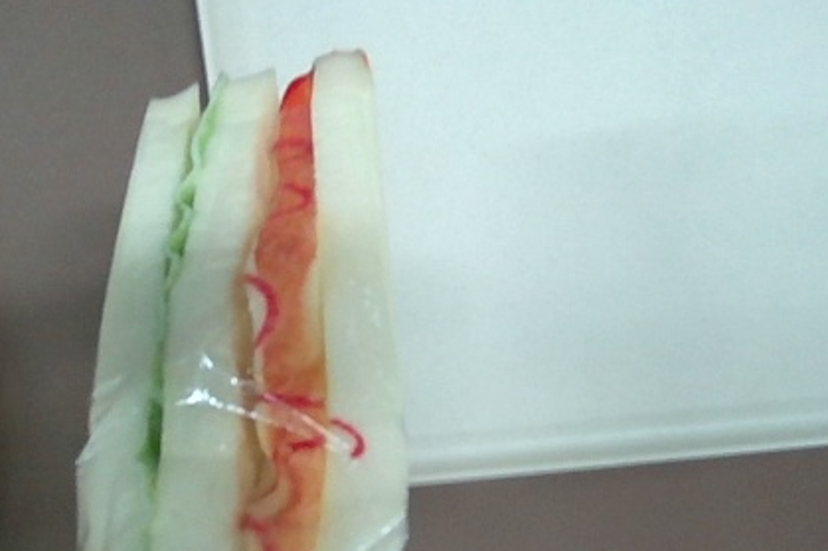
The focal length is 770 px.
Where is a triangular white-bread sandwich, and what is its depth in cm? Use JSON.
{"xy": [242, 469], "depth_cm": 12.1}
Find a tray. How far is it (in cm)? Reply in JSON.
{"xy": [680, 87], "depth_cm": 31.3}
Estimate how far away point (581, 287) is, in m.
0.333
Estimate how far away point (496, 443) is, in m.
0.350
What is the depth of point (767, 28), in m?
0.307
